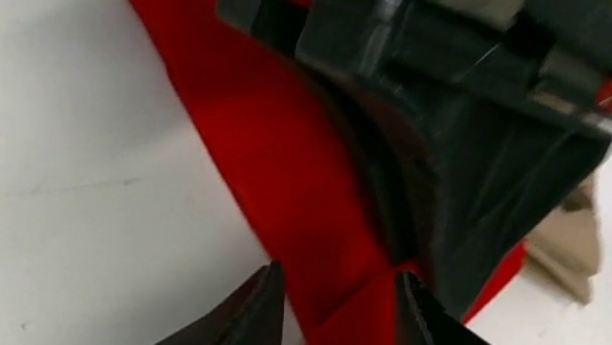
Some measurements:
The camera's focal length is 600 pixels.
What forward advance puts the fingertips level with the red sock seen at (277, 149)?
About 5.7 cm.
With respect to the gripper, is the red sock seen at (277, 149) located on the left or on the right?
Left.
